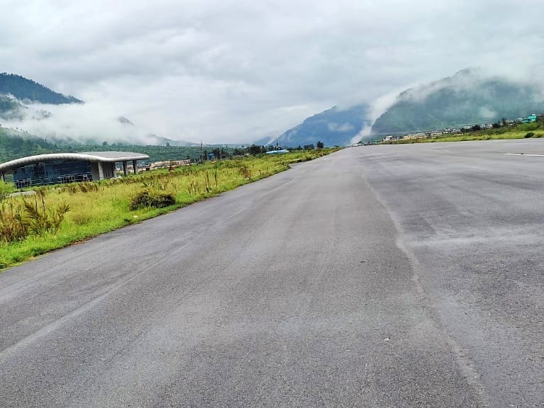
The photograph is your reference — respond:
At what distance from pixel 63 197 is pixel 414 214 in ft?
61.7

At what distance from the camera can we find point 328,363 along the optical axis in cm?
345

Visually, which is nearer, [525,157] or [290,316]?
[290,316]

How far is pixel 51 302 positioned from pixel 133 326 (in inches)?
69.0

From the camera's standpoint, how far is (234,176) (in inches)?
1485

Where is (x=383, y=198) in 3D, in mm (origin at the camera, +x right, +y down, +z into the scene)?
(2773, -135, 13164)

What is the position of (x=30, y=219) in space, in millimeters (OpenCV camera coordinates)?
(-6302, 416, 12439)

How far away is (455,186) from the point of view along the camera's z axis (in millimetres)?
13860

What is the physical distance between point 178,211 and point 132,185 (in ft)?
44.0

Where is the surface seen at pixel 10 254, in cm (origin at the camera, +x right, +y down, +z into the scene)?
(-513, 100, 931)

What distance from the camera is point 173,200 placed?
62.4ft

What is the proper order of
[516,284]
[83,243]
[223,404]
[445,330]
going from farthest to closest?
[83,243], [516,284], [445,330], [223,404]

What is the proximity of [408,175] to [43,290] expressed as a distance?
16054 mm

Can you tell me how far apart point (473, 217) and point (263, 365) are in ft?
21.0

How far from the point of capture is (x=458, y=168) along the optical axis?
774 inches

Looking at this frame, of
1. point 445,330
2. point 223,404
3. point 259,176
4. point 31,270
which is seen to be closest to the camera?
point 223,404

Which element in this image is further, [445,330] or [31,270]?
[31,270]

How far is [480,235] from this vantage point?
24.1ft

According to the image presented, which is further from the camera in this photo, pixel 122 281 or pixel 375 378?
pixel 122 281

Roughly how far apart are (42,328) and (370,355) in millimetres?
3163

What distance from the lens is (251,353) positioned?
371 cm

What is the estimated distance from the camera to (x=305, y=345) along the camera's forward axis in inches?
150

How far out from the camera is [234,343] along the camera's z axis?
3.94m
